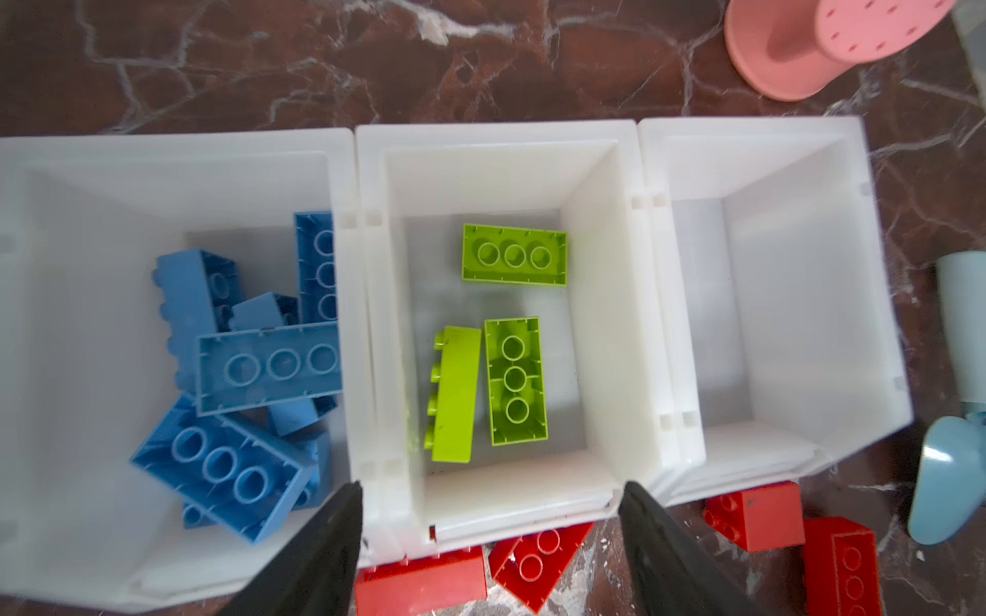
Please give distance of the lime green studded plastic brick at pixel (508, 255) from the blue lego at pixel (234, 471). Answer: Roughly 16.4 centimetres in a straight line.
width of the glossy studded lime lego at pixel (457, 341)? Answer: 2.2 centimetres, roughly.
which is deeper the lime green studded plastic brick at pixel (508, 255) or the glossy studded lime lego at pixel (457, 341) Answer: It would be the lime green studded plastic brick.
